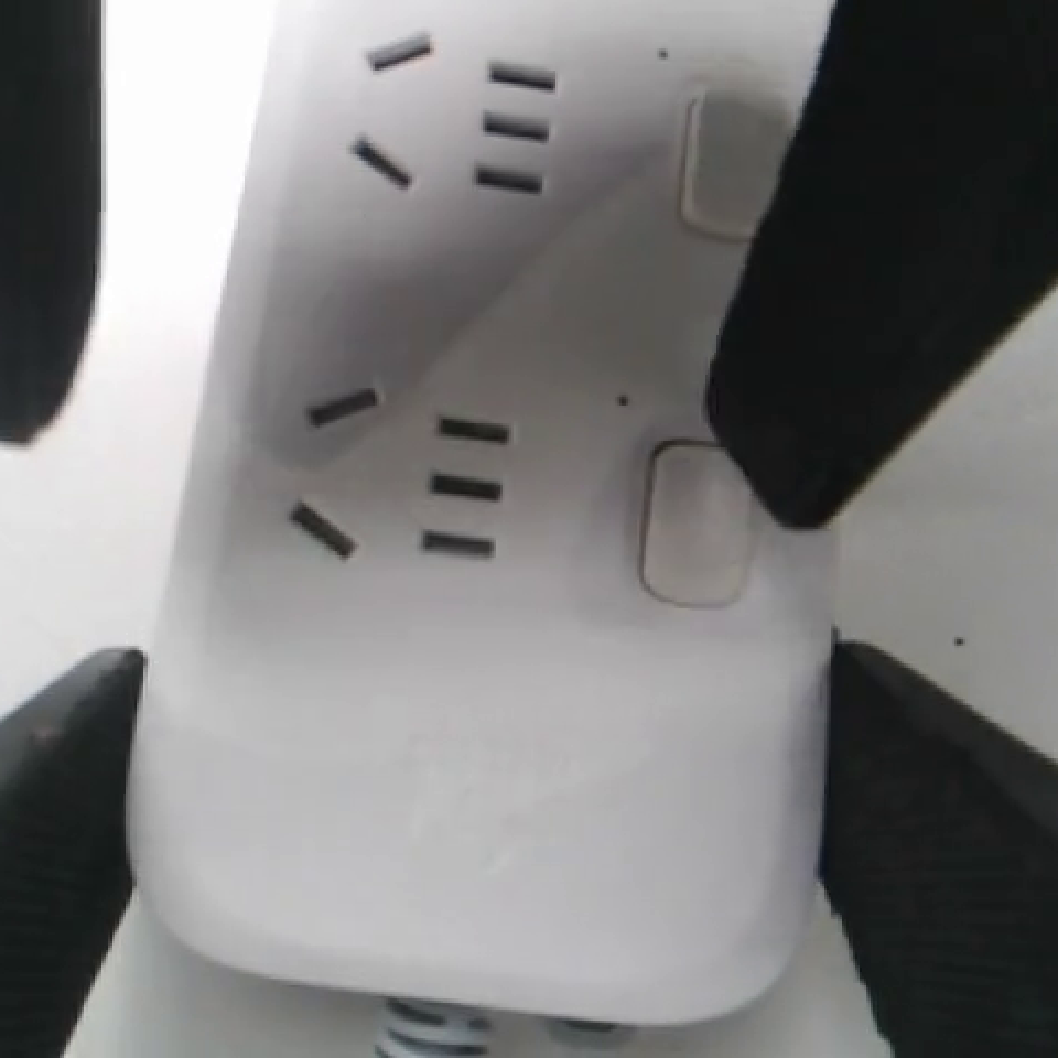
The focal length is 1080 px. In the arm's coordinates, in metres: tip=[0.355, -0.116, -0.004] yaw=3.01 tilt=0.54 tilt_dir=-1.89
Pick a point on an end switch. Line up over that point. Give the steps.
End switch: pixel (697, 527)
Where the gripper would land: (489, 769)
Error right in the picture ≈ 0.019 m
Error up in the picture ≈ 0.026 m
Picture right, in the arm's axes = (cos(yaw), sin(yaw)) = (cos(3.01), sin(3.01)) = (-0.991, 0.131)
Picture up, in the arm's axes = (-sin(yaw), cos(yaw)) = (-0.131, -0.991)
Move = error right × picture right + error up × picture up = 0.019 × (-0.991, 0.131) + 0.026 × (-0.131, -0.991) = (-0.022, -0.023) m
New position = tip + move = (0.355, -0.116) + (-0.022, -0.023) = (0.333, -0.139) m
Length of the move = √((-0.022)² + (-0.023)²) = 0.032 m
Lined up to begin with (within 0.02 m)? 0.032 ≥ 0.02, so no
